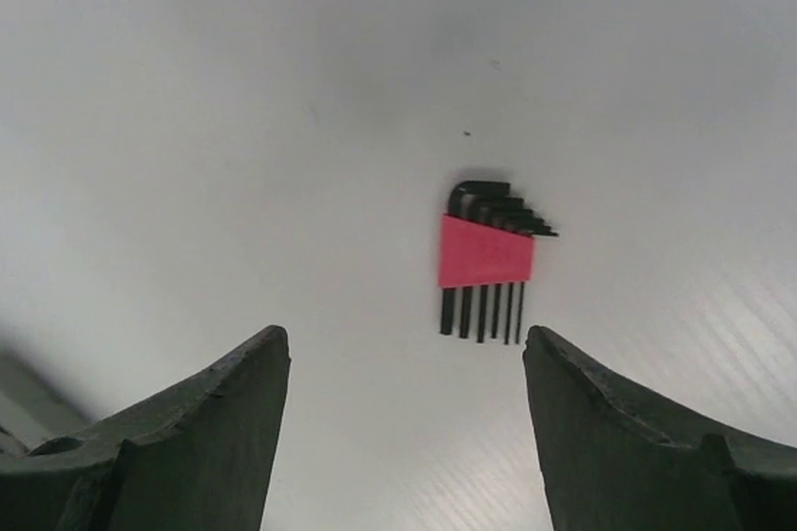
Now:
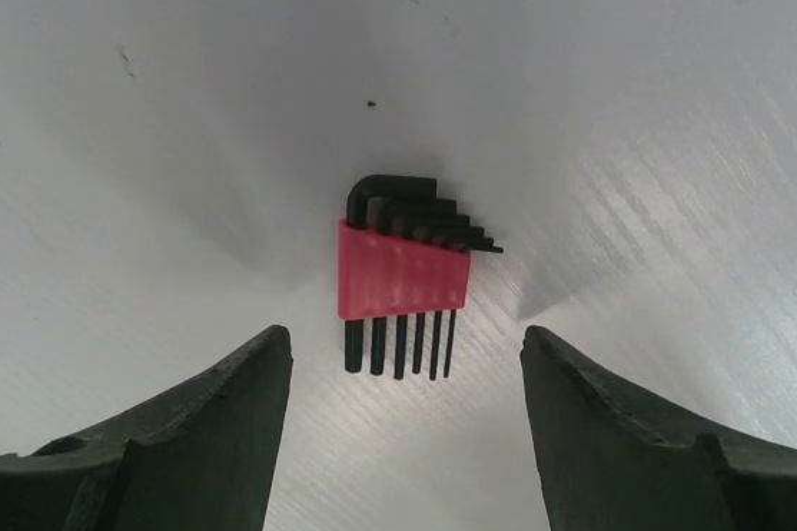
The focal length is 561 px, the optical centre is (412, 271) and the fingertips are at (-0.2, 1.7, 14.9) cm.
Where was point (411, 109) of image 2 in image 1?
[493, 135]
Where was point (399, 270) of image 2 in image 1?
[482, 250]
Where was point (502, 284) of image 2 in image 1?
[561, 261]
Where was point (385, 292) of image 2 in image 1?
[472, 266]
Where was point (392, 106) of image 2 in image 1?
[479, 134]
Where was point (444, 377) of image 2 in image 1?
[515, 342]
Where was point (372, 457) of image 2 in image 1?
[459, 412]
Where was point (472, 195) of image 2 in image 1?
[534, 195]
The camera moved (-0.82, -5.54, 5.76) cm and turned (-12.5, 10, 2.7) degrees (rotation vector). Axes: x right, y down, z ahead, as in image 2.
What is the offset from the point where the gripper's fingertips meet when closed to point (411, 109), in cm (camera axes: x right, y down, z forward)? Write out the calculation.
In image 1: (493, 135)
Lens distortion: small
Corrected for the turn = (493, 135) rotated by (12.5, -10, -2.7) degrees = (387, -4)
Shift in y = -4 - 109 = -113 px
Pixels from centre = -4 - 271 = -275 px
Depth = (focal length * move down - pixels from centre * move ahead) / shift = (561 * (-5.54) - (-275) * 5.76) / (-113) = (-3107.94 - (-1584)) / (-113) = -1523.94 / (-113) = 13.5 cm
Right of the camera = (x - centre x) * depth / focal length = (411 - 412) * 13.5 / 561 = 0.0 cm
Down from the camera = (y - centre y) * depth / focal length = (109 - 271) * 13.5 / 561 = -3.9 cm
Offset = (right, down, depth) - fingertips = (0.0, -3.9, 13.5) - (-0.2, 1.7, 14.9) = (0.2, -5.6, -1.4) cm
Is that point where the fingertips would close? no
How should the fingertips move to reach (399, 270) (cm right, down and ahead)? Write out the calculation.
In image 1: (482, 250)
Lens distortion: small
Corrected for the turn = (482, 250) rotated by (12.5, -10, -2.7) degrees = (380, 124)
Shift in y = 124 - 270 = -146 px
Pixels from centre = 124 - 271 = -147 px
Depth = (focal length * move down - pixels from centre * move ahead) / shift = (561 * (-5.54) - (-147) * 5.76) / (-146) = (-3107.94 - (-846.72)) / (-146) = -2261.22 / (-146) = 15.5 cm
Right of the camera = (x - centre x) * depth / focal length = (399 - 412) * 15.5 / 561 = -0.4 cm
Down from the camera = (y - centre y) * depth / focal length = (270 - 271) * 15.5 / 561 = 0.0 cm
Offset = (right, down, depth) - fingertips = (-0.4, 0.0, 15.5) - (-0.2, 1.7, 14.9) = (-0.2, -1.7, 0.6) cm
Is that point where the fingertips would close? no
